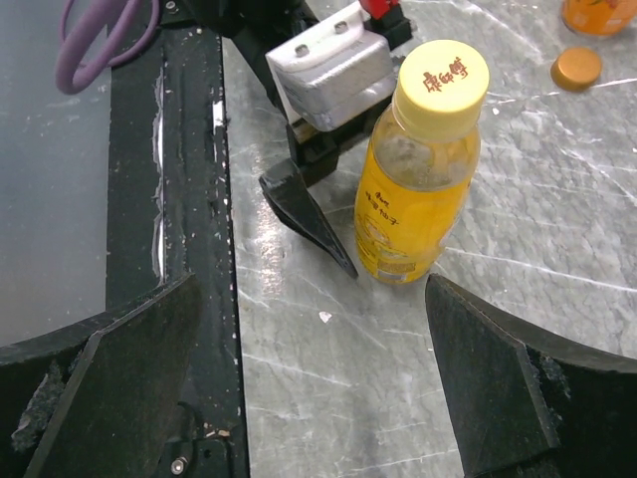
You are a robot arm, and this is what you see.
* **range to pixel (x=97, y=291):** 346 mm.
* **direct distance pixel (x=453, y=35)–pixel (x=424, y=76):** 316 mm.
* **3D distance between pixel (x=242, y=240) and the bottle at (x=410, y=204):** 206 mm.
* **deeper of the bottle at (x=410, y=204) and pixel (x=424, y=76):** The bottle at (x=410, y=204).
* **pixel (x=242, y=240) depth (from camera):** 350 mm.
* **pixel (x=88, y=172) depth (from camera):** 381 mm.
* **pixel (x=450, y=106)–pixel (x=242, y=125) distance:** 295 mm.
